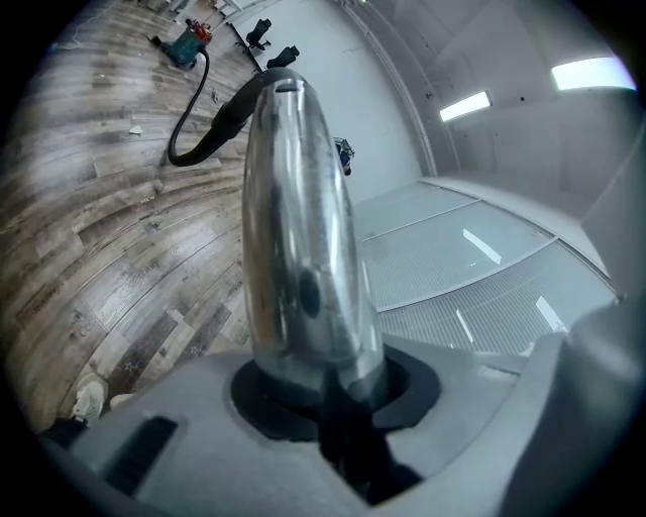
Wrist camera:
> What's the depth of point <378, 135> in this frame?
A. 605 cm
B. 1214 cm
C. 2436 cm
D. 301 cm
D
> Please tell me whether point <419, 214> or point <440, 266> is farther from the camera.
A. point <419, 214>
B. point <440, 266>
A
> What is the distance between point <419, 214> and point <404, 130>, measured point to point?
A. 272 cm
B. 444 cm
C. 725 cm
A
